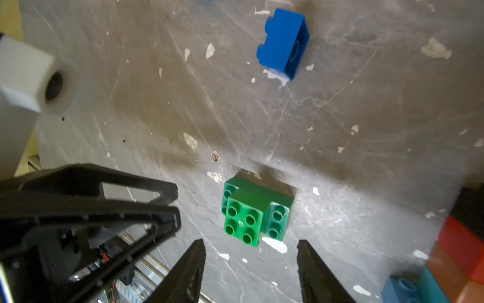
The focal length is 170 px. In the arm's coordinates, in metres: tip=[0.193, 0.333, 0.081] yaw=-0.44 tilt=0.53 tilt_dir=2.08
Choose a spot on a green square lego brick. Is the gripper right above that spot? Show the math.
Green square lego brick: pixel (247, 205)
Where the gripper would land: (276, 207)
Offset right in the image ≈ -0.018 m
Offset up in the image ≈ 0.006 m
Image right, in the arm's axes = (cos(yaw), sin(yaw)) = (cos(-0.44), sin(-0.44)) = (0.905, -0.426)
Image up, in the arm's axes = (-sin(yaw), cos(yaw)) = (0.426, 0.905)
Move = offset right × image right + offset up × image up = -0.018 × (0.905, -0.426) + 0.006 × (0.426, 0.905) = (-0.014, 0.013) m
Target = tip + move = (0.193, 0.333) + (-0.014, 0.013) = (0.179, 0.346) m
Length of the move = √((-0.014)² + 0.013²) = 0.019 m
Lined up (within 0.02 m)? 0.019 < 0.02, so yes
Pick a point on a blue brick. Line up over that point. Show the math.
Blue brick: pixel (279, 54)
Where the gripper would land: (276, 207)
Offset right in the image ≈ 0.003 m
Offset up in the image ≈ 0.106 m
Image right, in the arm's axes = (cos(yaw), sin(yaw)) = (cos(-0.44), sin(-0.44)) = (0.905, -0.426)
Image up, in the arm's axes = (-sin(yaw), cos(yaw)) = (0.426, 0.905)
Move = offset right × image right + offset up × image up = 0.003 × (0.905, -0.426) + 0.106 × (0.426, 0.905) = (0.048, 0.095) m
Target = tip + move = (0.193, 0.333) + (0.048, 0.095) = (0.241, 0.428) m
Length of the move = √(0.048² + 0.095²) = 0.106 m
Lined up before moving (within 0.02 m)? 0.106 ≥ 0.02, so no
